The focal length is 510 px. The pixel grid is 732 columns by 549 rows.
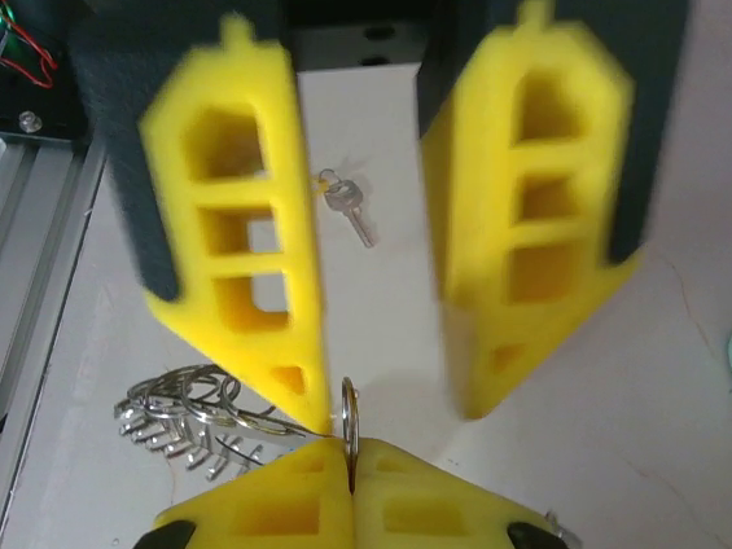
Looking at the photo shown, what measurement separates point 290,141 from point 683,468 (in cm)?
34.7

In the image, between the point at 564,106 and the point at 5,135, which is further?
the point at 5,135

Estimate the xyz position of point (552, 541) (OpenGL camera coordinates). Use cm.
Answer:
(2.2, -3.2, -6.0)

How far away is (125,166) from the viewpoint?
2.68 inches

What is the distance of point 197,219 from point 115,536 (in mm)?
237

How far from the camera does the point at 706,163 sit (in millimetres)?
439

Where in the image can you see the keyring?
(349,420)

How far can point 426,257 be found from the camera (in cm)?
34.4

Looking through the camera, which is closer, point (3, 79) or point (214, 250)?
point (214, 250)

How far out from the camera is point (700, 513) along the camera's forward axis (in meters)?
0.304

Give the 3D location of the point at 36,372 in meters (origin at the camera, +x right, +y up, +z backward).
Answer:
(-0.178, -0.053, -0.265)

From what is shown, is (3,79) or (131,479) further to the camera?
(3,79)

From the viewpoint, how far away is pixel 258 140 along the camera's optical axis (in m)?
0.081

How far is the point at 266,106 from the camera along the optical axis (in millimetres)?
67

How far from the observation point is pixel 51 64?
1.089 feet

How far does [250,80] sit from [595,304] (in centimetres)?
6.2

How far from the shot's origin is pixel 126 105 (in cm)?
6.5

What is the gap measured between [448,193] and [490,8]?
0.033 m
